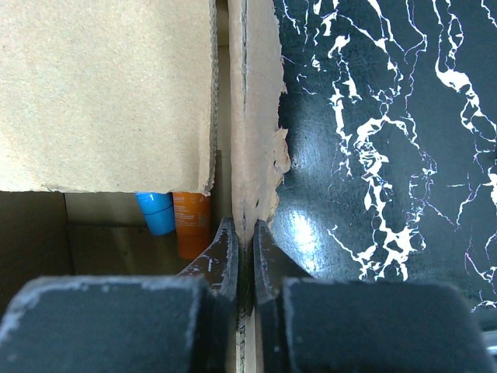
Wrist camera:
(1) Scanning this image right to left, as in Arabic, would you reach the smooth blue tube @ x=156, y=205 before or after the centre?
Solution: after
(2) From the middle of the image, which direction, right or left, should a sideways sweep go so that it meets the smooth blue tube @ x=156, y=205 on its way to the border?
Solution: left
